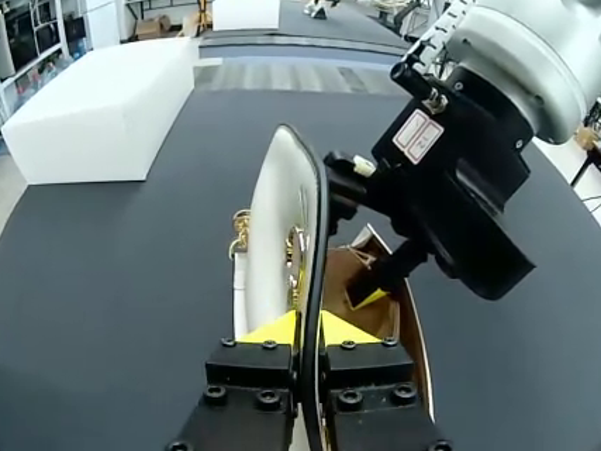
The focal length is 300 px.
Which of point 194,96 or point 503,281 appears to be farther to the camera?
point 194,96

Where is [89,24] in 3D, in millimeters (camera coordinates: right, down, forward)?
(-3062, -2792, 2702)

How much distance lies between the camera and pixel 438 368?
28.9 centimetres

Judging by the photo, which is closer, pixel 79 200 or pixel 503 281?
pixel 503 281

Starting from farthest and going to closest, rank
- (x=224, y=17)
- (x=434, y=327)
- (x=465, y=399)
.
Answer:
(x=224, y=17) → (x=434, y=327) → (x=465, y=399)

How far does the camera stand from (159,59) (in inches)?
18.63

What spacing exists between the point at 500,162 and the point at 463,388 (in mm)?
280

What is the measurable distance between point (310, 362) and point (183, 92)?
690 millimetres

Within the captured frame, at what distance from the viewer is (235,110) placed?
2.054 ft

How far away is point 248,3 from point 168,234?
1371 mm

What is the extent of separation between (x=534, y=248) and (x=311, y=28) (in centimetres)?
142.2

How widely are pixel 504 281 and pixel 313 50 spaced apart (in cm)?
119.1

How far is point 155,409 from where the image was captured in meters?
0.237

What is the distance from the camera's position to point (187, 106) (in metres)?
0.631

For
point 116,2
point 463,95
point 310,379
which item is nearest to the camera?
point 310,379

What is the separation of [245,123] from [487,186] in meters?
0.543

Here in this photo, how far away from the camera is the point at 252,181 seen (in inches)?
18.56

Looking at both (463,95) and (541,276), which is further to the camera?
(541,276)

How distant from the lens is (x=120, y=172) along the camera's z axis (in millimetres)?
434

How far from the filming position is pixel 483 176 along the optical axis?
5.01 inches

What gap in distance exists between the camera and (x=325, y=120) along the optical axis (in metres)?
0.624

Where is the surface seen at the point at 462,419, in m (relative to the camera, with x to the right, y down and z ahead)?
(0.178, 0.221, 0.245)

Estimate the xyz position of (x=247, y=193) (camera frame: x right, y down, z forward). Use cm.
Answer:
(-8.2, -4.8, 45.1)
